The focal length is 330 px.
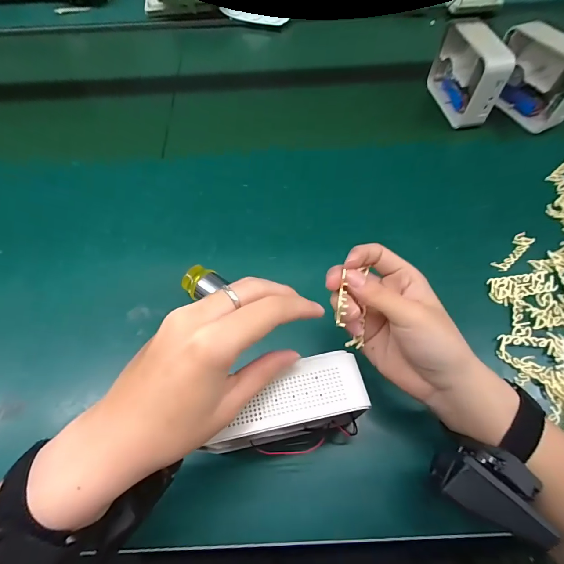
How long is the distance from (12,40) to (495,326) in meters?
1.005

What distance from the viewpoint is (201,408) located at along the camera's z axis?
0.547 ft

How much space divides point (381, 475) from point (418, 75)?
615mm

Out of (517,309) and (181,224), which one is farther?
(181,224)

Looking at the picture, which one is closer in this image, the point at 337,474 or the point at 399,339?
the point at 399,339

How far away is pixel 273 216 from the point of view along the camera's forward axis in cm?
42.5

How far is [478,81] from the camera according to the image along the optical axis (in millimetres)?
440

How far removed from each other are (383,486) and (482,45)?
525 millimetres

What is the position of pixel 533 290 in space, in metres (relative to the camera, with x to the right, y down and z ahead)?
(0.266, 0.009, 0.354)

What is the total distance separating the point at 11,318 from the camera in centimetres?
36.4

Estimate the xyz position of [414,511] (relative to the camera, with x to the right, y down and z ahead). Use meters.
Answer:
(0.105, 0.183, 0.266)

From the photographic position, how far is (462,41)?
18.26 inches

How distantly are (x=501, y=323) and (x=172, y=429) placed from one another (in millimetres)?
334

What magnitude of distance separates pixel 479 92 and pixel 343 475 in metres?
0.493

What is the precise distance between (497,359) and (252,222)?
30.5 cm

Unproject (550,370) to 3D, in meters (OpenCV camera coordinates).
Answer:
(0.253, 0.083, 0.316)

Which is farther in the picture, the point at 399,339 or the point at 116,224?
the point at 116,224

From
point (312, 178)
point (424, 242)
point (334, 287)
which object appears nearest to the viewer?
point (334, 287)

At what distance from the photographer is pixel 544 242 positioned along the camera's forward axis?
38.2 centimetres

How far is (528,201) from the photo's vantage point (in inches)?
16.54

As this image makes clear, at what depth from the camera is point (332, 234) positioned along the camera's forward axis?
417 mm

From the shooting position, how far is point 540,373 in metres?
0.314

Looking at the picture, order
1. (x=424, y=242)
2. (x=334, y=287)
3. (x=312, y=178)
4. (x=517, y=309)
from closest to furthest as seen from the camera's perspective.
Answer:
1. (x=334, y=287)
2. (x=517, y=309)
3. (x=424, y=242)
4. (x=312, y=178)
